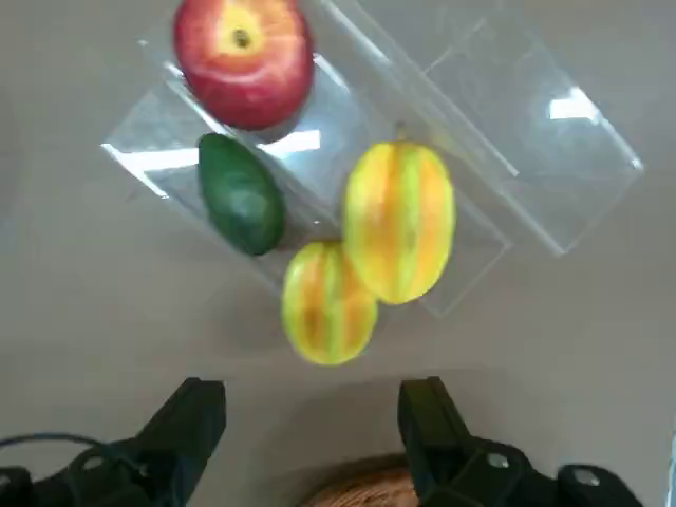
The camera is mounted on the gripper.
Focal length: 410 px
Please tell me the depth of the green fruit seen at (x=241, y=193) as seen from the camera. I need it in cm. roughly 29.1 cm
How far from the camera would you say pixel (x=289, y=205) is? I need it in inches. roughly 14.9 in
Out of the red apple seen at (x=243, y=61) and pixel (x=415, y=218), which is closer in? the red apple seen at (x=243, y=61)
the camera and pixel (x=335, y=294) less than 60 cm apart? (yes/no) yes
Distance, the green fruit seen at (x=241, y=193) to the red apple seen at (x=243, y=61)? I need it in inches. roughly 4.0 in
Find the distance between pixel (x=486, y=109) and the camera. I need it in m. roughly 0.384 m
